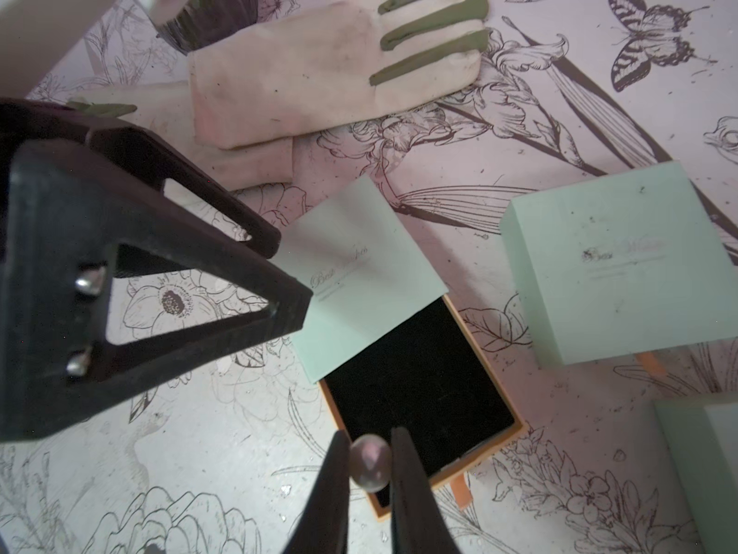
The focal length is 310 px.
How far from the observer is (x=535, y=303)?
177 millimetres

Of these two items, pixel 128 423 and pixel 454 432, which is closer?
pixel 454 432

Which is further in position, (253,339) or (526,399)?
(526,399)

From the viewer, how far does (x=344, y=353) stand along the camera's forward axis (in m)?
0.18

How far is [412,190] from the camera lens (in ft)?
0.77

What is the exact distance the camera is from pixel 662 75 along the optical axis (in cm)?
22.6

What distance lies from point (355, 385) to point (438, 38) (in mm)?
256

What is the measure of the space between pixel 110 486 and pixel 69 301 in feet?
0.73

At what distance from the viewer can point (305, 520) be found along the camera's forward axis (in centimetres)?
6.4

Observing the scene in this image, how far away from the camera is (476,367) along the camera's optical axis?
0.584 feet

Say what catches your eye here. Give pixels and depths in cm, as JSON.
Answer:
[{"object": "folded cloth", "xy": [318, 81], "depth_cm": 26.4}]

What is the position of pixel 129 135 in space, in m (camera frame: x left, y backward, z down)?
(0.104, -0.134, -0.058)

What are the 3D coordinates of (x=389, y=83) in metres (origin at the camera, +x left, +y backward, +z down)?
(-0.017, -0.252, -0.148)

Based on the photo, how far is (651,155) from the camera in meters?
0.21

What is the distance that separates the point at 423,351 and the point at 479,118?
17.5cm

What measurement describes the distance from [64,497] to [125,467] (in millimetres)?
49

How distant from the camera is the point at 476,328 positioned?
20.2 cm

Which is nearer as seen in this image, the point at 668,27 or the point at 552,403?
the point at 552,403
